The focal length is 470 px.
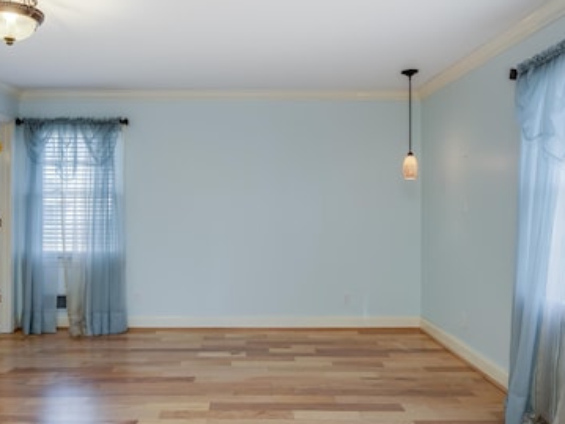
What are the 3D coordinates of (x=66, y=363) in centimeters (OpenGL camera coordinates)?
(-185, -129, -384)

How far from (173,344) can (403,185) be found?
289cm

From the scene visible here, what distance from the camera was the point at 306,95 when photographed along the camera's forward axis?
16.3 ft

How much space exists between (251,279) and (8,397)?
251cm

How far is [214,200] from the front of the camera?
493 cm

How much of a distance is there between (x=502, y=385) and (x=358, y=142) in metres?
2.64

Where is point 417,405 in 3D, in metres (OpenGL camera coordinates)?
(0.89, -1.29, -3.19)

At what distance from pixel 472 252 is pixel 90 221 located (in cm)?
362

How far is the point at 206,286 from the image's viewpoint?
4.94m

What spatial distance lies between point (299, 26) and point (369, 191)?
2335 millimetres

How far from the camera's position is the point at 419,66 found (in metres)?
4.20

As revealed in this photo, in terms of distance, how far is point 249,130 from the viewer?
4961 millimetres

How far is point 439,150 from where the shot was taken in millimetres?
4659

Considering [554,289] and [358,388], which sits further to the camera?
[358,388]

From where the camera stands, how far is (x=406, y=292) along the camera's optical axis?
5122mm

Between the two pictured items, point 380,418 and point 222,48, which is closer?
point 380,418

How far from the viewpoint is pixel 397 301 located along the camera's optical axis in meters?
5.11

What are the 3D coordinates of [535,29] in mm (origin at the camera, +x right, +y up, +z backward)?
(1588, 1154, -3116)

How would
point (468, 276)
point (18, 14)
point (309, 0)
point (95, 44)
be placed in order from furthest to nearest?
point (468, 276) > point (95, 44) > point (309, 0) > point (18, 14)

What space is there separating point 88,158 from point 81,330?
1.78 meters

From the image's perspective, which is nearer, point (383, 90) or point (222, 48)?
point (222, 48)

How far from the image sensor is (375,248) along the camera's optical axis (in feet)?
16.7

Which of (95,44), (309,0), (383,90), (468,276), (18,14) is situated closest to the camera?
(18,14)
